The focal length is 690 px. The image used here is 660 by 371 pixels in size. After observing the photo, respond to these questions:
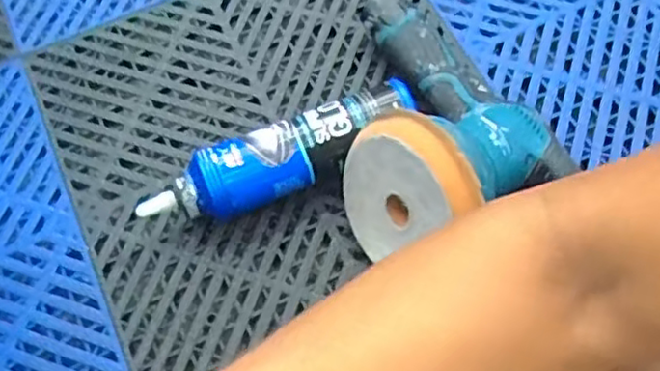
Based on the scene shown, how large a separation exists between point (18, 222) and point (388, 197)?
0.337 meters

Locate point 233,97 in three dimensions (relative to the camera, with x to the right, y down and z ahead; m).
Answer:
(-0.095, -0.086, 0.677)

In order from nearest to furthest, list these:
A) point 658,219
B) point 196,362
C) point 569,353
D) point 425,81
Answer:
point 658,219 < point 569,353 < point 196,362 < point 425,81

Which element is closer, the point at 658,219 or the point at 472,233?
the point at 658,219

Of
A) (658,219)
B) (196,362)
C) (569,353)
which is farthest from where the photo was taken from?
(196,362)

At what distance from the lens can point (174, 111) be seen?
26.44 inches

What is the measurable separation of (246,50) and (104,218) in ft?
0.721

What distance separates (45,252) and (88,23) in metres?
0.256

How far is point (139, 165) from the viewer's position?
2.124ft

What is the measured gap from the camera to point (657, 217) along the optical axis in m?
0.227

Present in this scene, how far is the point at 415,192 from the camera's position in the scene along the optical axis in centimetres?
50.8

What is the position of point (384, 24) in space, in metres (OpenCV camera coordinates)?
(0.051, -0.152, 0.653)

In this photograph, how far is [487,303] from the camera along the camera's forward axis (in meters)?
0.254

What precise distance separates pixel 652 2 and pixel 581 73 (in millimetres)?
116

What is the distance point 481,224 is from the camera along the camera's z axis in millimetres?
267

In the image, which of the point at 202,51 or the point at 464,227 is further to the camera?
the point at 202,51

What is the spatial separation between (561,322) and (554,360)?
16 millimetres

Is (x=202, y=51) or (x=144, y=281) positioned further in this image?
(x=202, y=51)

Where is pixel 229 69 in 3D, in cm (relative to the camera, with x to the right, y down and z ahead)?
(-10.1, -11.6, 69.3)

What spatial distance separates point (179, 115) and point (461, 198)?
1.037 ft

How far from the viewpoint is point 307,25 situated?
2.358 feet

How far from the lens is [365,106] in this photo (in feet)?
1.941

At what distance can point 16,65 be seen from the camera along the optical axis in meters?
0.699
